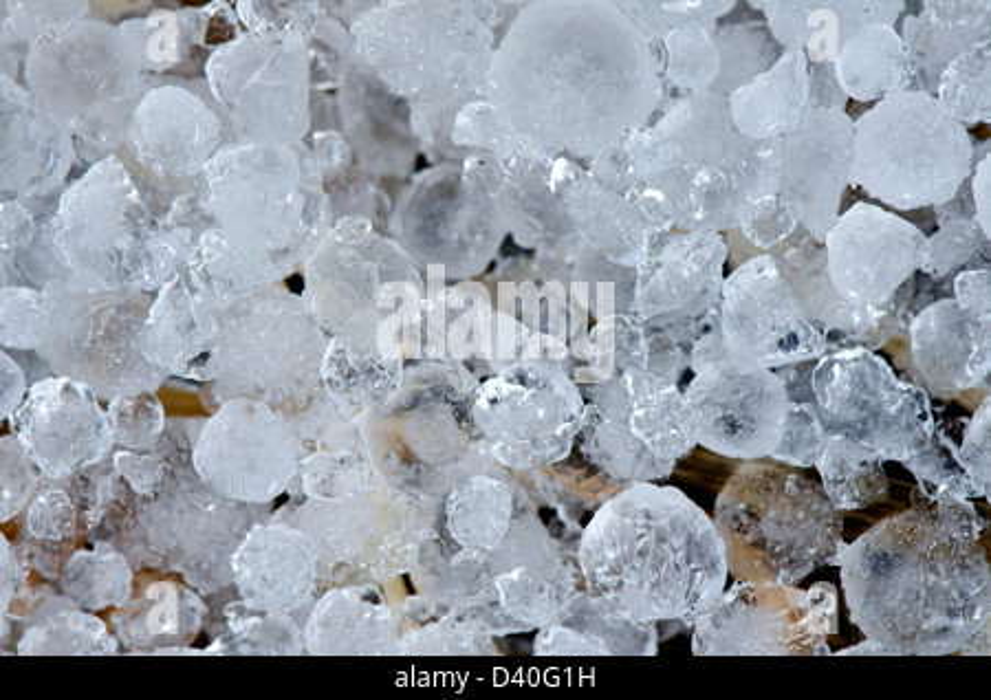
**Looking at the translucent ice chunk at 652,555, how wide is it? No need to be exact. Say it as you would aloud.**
One centimetre.

